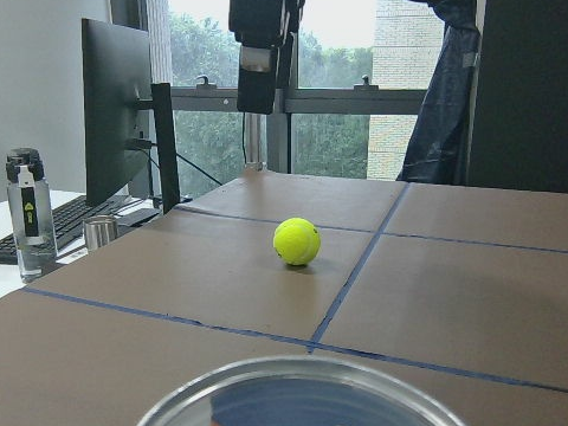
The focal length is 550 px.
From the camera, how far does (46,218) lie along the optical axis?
959mm

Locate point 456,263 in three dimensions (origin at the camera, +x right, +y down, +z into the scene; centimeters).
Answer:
(24.8, 7.3, 80.5)

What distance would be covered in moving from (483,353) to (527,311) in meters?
0.125

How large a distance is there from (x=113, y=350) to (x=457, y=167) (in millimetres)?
1910

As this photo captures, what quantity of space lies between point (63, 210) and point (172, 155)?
0.356 metres

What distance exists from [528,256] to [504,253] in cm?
3.2

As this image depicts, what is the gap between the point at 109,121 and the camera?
102.2cm

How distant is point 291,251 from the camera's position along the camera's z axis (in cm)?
76.6

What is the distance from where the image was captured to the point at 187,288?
2.346ft

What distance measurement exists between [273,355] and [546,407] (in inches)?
9.79

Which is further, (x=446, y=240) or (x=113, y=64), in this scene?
(x=113, y=64)

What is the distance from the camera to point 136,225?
1.242 metres

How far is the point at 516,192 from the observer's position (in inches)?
47.73

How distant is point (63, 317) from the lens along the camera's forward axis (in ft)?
2.062

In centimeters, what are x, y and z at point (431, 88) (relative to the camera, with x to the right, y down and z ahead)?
(60.3, -51.1, 232.4)

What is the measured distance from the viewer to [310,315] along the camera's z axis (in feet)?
2.106

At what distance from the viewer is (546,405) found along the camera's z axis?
0.477 metres

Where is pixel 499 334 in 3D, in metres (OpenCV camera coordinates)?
(0.234, 0.132, 0.602)

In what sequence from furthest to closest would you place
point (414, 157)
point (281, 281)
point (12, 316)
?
point (414, 157) > point (281, 281) > point (12, 316)

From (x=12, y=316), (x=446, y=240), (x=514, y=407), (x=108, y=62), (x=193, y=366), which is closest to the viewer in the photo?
(x=514, y=407)

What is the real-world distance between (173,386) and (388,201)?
740 mm

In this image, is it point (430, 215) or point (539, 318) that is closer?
point (539, 318)

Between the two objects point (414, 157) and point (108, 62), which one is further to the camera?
point (414, 157)
